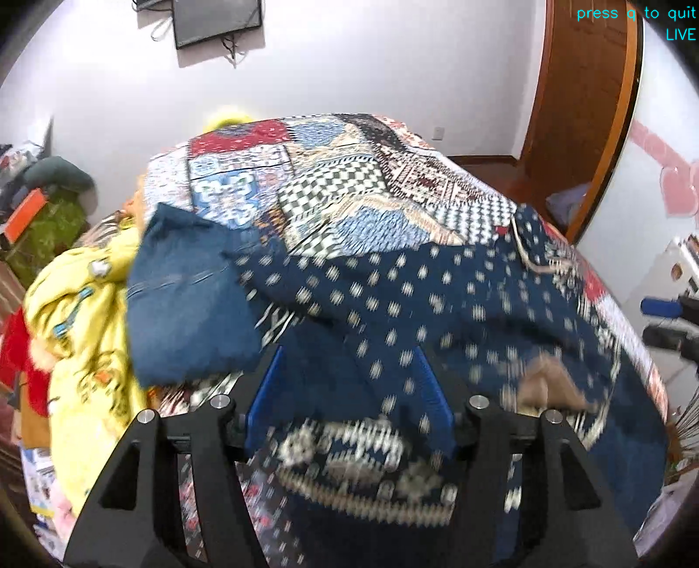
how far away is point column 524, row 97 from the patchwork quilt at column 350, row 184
211.1 centimetres.
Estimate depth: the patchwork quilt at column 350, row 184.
43.2 centimetres.
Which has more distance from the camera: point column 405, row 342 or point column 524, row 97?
Point column 524, row 97.
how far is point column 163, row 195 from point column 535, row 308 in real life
60.1 centimetres.
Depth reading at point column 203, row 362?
25.7 centimetres.
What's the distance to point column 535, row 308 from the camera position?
23.8 centimetres.
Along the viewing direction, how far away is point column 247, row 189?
47.9 centimetres.
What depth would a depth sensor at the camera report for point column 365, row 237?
33.0 centimetres.
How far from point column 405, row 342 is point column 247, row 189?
42.3 centimetres.
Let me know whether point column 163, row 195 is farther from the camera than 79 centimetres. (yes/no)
No.
